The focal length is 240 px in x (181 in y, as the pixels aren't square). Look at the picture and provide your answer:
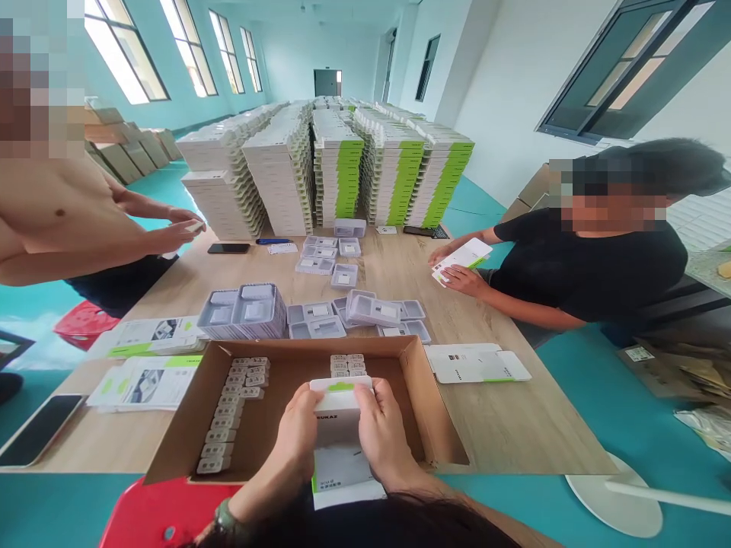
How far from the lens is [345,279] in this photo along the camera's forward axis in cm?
83.5

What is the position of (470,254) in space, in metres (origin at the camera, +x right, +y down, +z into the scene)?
(0.321, -0.080, 0.766)

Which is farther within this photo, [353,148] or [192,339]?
[353,148]

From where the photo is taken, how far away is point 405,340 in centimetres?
58.2

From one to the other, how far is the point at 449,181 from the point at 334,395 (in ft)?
3.481

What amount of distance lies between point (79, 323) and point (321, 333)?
119.5 centimetres

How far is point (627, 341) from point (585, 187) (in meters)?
1.677

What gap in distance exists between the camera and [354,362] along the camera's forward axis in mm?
582

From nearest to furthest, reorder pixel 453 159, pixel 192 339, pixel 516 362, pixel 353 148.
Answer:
pixel 192 339 → pixel 516 362 → pixel 353 148 → pixel 453 159

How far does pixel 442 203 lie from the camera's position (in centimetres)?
109.5

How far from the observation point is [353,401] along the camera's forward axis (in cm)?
31.9

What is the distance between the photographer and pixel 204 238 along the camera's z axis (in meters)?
1.000

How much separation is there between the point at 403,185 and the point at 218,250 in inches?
35.17

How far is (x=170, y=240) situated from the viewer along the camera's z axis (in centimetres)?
61.2

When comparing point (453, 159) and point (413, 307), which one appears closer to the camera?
point (413, 307)

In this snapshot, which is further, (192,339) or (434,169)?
(434,169)

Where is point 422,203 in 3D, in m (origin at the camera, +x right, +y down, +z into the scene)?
(0.253, -0.425, 1.094)

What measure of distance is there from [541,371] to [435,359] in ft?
0.908

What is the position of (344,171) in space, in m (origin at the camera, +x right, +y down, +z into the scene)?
(-0.084, -0.527, 0.893)

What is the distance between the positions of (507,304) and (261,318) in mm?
708

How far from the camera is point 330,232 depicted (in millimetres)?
1056

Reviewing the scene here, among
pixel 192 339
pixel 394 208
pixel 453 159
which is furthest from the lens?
pixel 394 208

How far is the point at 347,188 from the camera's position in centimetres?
96.0
